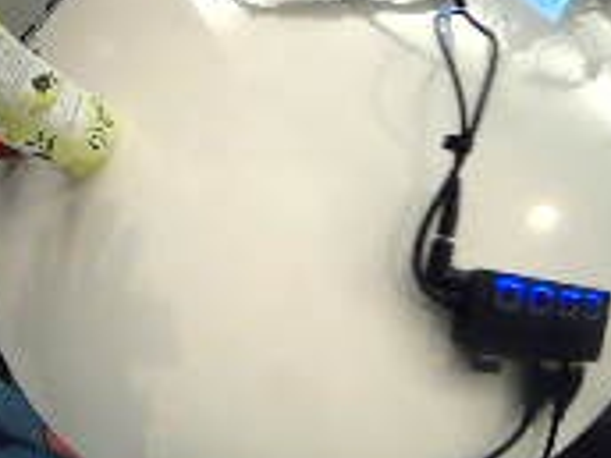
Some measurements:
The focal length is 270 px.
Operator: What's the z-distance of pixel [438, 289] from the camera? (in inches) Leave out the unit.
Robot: 4.4
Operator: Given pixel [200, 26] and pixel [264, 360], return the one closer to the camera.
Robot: pixel [264, 360]
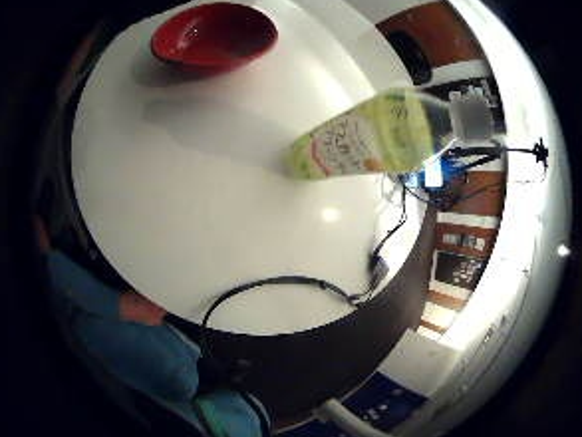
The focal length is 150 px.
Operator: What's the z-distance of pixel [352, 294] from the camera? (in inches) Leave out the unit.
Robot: 11.9
